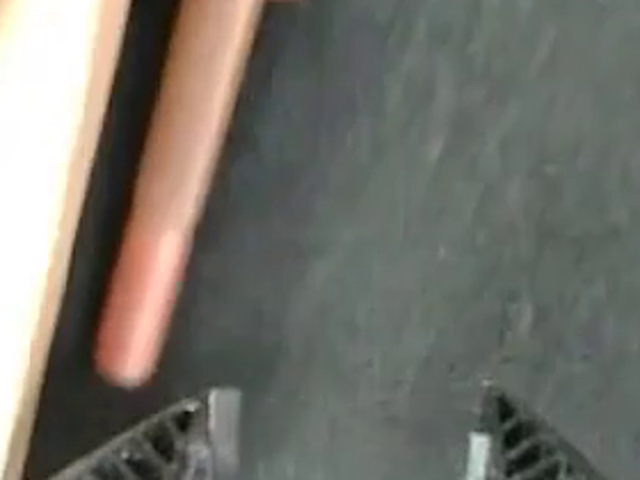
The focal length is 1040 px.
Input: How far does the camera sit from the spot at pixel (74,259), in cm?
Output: ~15.4 cm
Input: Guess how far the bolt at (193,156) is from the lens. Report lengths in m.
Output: ~0.137 m
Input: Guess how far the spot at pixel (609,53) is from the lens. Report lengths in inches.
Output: ~5.2 in
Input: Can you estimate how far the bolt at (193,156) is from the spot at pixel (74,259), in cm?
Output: ~2.9 cm
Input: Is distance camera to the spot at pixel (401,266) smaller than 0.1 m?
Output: No
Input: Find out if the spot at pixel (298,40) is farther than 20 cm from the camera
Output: No
